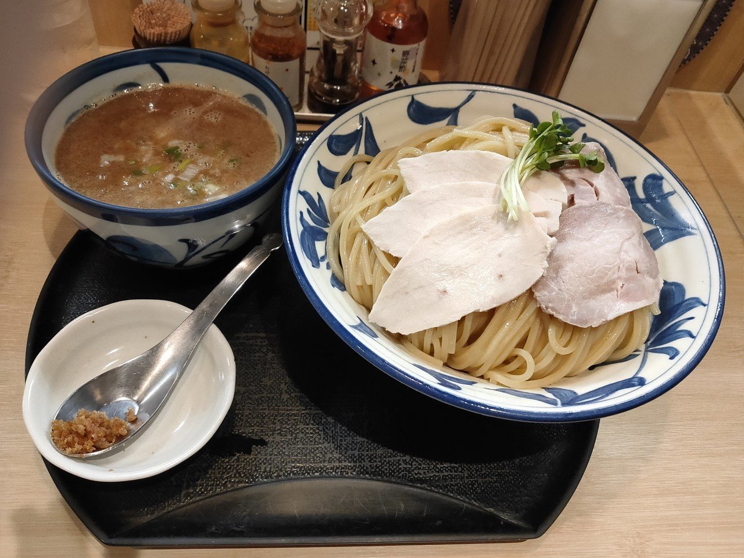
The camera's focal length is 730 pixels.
What's the distance from my viewpoint to the black lacquer tray? Roughly is fine.
Answer:
36 cm
Tell me the distance from the viewpoint to the small white dish. Roughly is fine.
Answer:
38 cm
How far does the large ceramic noodle bowl @ (493, 271) lie from the point of view of this shot? Roughly is fine.
Answer:
36 cm
